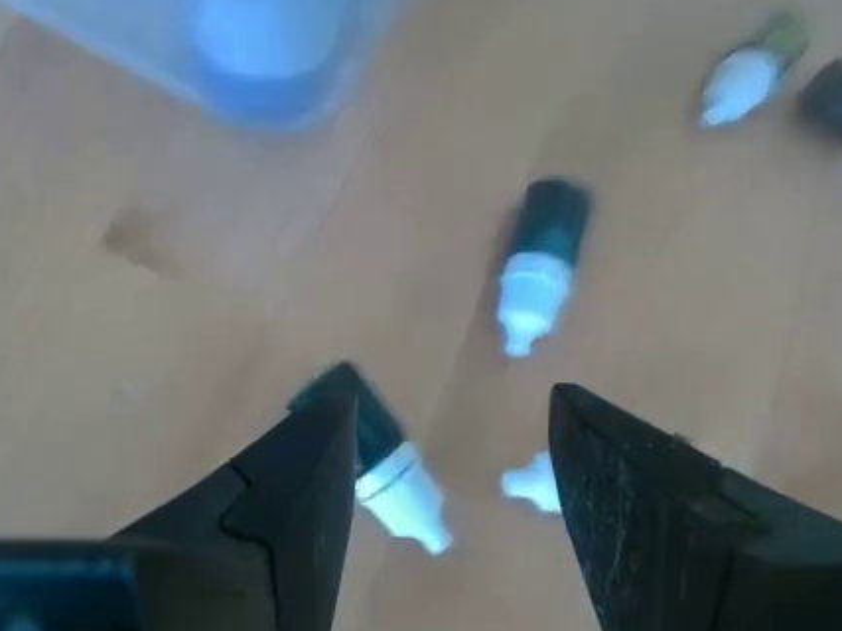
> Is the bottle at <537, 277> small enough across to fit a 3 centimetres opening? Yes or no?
Yes.
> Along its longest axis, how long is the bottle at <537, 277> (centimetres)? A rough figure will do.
5 centimetres.
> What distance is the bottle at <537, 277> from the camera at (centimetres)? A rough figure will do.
16 centimetres.
